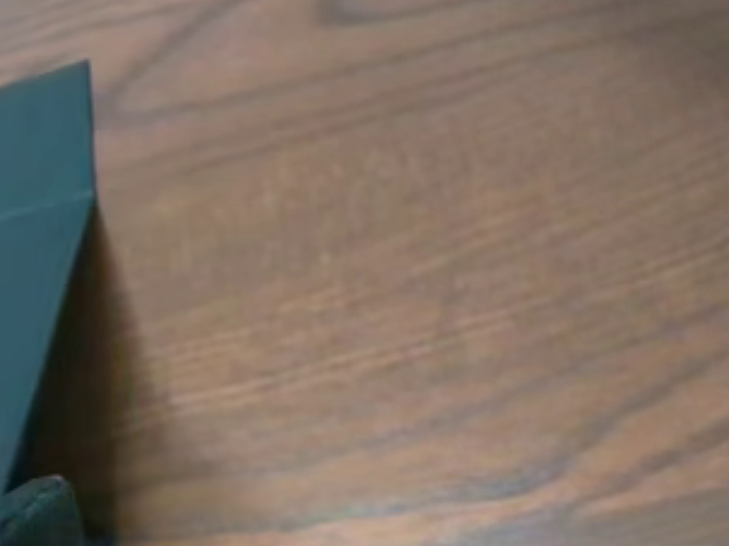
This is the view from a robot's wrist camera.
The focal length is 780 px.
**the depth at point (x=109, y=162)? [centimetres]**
Roughly 40.9 centimetres from the viewpoint.

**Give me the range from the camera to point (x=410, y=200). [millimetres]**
It's roughly 355 millimetres from the lens.

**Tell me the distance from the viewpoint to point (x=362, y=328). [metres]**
I'd estimate 0.350 metres.

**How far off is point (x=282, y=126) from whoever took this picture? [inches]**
It's 15.0 inches away.

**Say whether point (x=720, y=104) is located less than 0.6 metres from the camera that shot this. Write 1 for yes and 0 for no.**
1

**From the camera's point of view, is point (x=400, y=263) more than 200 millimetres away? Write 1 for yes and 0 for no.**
1

